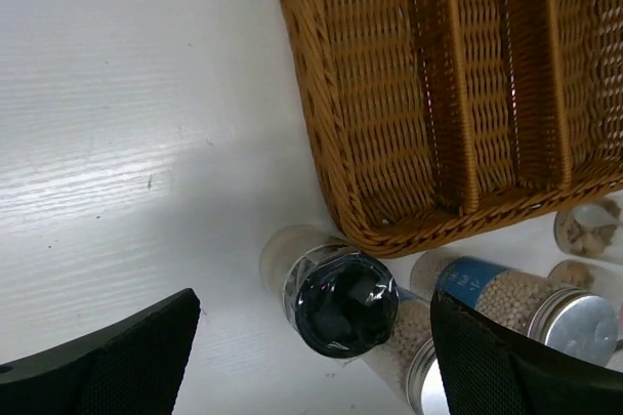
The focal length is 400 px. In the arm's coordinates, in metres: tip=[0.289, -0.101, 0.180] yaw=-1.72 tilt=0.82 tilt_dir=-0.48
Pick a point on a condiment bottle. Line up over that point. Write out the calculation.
Condiment bottle: at (338, 294)
Where the gripper would land: (247, 246)
Error right in the picture ≈ 0.032 m
Error up in the picture ≈ -0.014 m
Picture right, in the arm's axes = (cos(yaw), sin(yaw)) = (cos(-1.72), sin(-1.72)) = (-0.149, -0.989)
Picture up, in the arm's axes = (-sin(yaw), cos(yaw)) = (0.989, -0.149)
Move = error right × picture right + error up × picture up = 0.032 × (-0.149, -0.989) + (-0.014) × (0.989, -0.149) = (-0.019, -0.030) m
Goal = tip + move = (0.289, -0.101) + (-0.019, -0.030) = (0.270, -0.131) m
Length of the move = √((-0.019)² + (-0.030)²) = 0.036 m
Lined up to begin with (within 0.02 m)? 0.036 ≥ 0.02, so no
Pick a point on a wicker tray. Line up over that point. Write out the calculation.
Wicker tray: at (447, 138)
Where the gripper would land: (247, 246)
Error right in the picture ≈ 0.146 m
Error up in the picture ≈ 0.083 m
Picture right, in the arm's axes = (cos(yaw), sin(yaw)) = (cos(-1.72), sin(-1.72)) = (-0.149, -0.989)
Picture up, in the arm's axes = (-sin(yaw), cos(yaw)) = (0.989, -0.149)
Move = error right × picture right + error up × picture up = 0.146 × (-0.149, -0.989) + 0.083 × (0.989, -0.149) = (0.060, -0.157) m
Goal = tip + move = (0.289, -0.101) + (0.060, -0.157) = (0.349, -0.258) m
Length of the move = √(0.060² + (-0.157)²) = 0.168 m
Lined up to begin with (within 0.02 m)? 0.168 ≥ 0.02, so no
